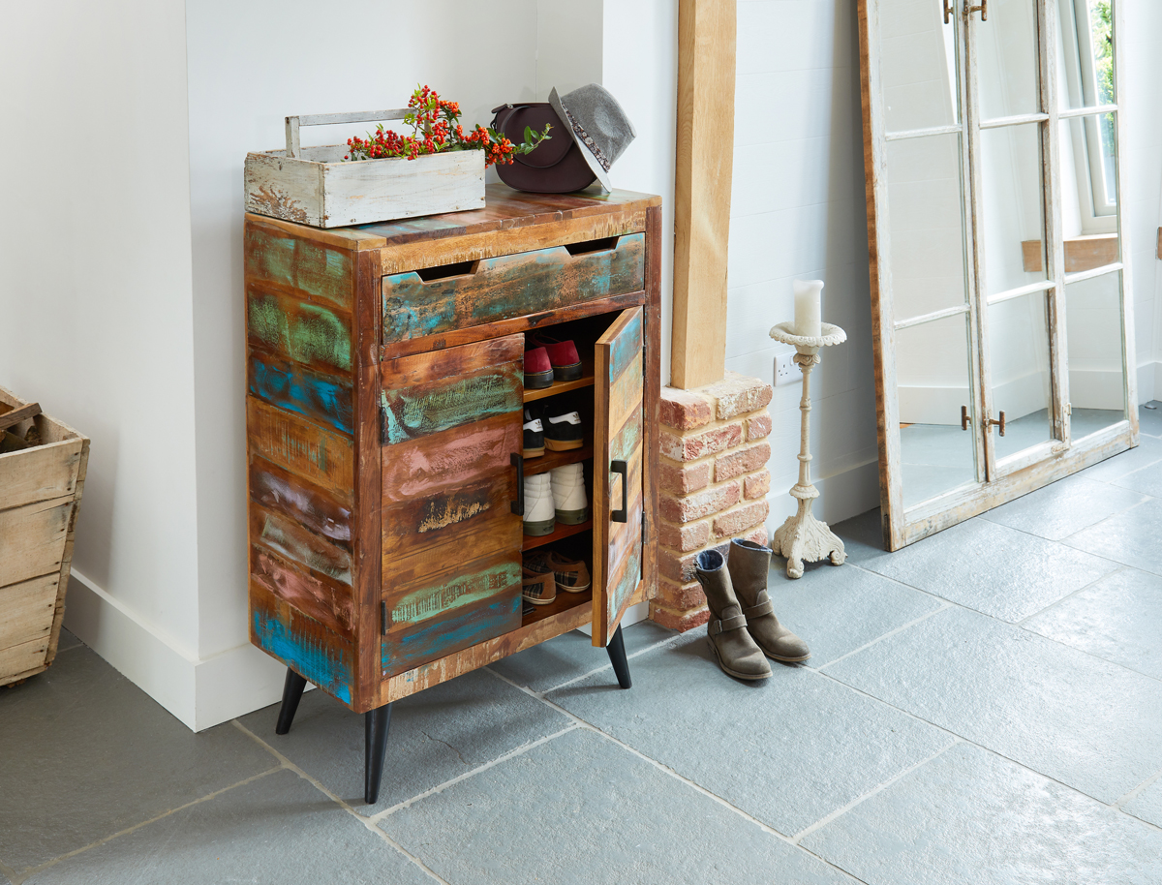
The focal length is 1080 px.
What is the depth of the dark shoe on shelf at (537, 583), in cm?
221.1
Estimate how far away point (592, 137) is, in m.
2.104
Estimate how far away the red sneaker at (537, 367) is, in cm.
205.9
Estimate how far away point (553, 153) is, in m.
2.105
